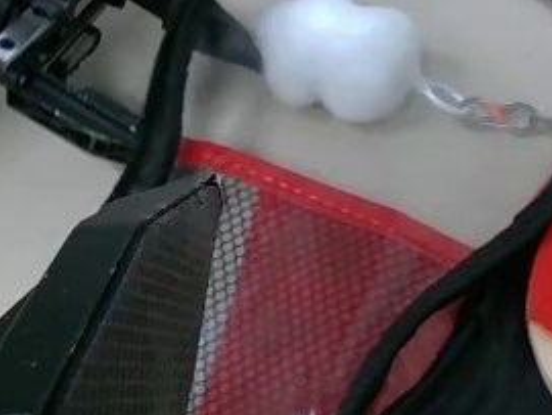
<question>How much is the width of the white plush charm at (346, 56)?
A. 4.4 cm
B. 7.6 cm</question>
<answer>A</answer>
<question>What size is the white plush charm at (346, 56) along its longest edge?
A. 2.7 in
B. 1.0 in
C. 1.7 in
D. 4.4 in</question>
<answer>A</answer>
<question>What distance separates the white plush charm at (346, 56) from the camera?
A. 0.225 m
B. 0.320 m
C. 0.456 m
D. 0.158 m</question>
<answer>B</answer>
